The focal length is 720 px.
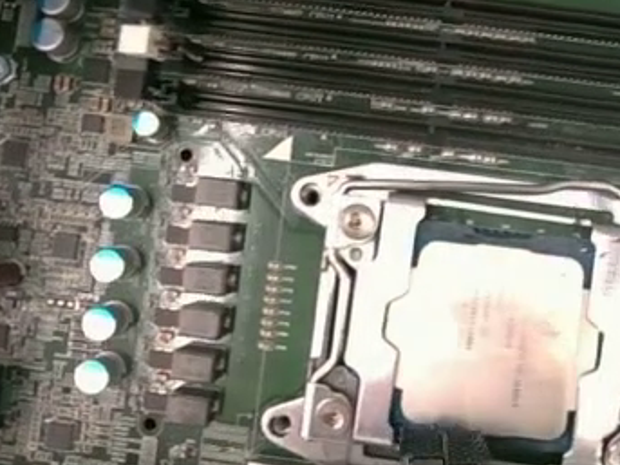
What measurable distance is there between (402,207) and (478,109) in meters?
0.03

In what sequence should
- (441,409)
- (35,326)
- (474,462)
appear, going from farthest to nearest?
(35,326) > (441,409) > (474,462)

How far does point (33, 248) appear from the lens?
0.19 meters

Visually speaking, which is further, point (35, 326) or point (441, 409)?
point (35, 326)

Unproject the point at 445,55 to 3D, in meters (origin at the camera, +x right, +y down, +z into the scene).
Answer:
(0.033, -0.044, 0.172)

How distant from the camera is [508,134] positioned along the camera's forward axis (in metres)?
0.17

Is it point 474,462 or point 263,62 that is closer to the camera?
point 474,462

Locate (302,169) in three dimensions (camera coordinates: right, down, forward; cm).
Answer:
(-0.1, -1.6, 17.9)

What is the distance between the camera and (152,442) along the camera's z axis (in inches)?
7.32

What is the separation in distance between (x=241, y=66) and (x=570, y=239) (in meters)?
0.09

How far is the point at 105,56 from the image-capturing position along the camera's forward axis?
0.19 metres

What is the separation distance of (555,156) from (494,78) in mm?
24

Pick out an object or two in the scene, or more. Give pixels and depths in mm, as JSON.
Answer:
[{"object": "cpu", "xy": [494, 324], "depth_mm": 166}, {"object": "green motherboard", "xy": [38, 196], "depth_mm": 189}, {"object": "black metal-framed socket", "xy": [342, 286], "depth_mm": 174}]

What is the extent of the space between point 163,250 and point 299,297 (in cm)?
3.6

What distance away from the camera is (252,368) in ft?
0.60

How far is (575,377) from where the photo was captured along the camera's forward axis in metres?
0.17

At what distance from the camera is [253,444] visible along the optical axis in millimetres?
182

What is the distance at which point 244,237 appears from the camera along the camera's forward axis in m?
0.18
